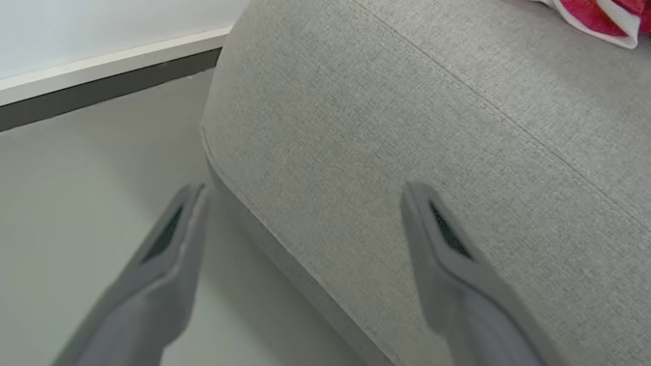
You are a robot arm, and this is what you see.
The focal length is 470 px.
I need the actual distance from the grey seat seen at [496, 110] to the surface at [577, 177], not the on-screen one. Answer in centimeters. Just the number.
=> 6.3
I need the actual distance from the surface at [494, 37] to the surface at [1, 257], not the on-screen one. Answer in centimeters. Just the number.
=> 48.3
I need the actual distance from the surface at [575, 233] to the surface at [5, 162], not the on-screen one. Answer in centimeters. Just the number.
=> 55.6
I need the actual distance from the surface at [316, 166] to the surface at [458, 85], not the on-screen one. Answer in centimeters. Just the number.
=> 12.5
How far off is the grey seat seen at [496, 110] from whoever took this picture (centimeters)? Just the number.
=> 31.4
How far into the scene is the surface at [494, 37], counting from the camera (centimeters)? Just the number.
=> 33.8
